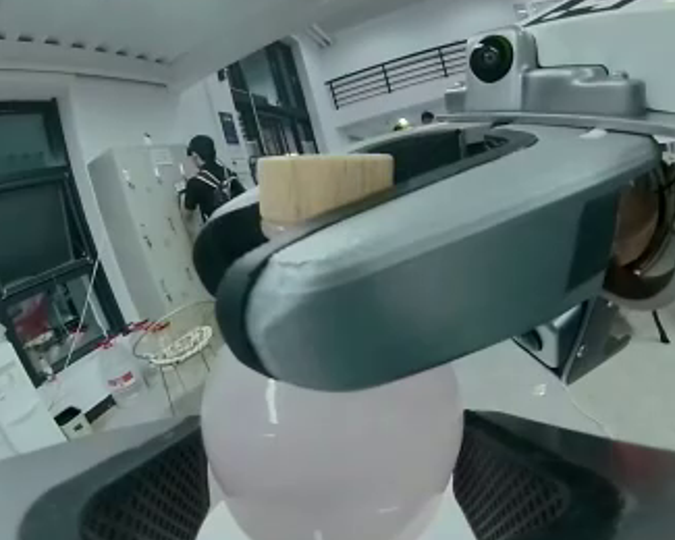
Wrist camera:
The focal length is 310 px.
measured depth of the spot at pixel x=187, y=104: 321 centimetres
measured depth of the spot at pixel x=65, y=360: 199 centimetres
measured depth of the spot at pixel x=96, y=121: 215 centimetres
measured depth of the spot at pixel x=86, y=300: 226 centimetres
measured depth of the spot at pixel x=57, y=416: 154 centimetres
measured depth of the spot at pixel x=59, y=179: 202 centimetres
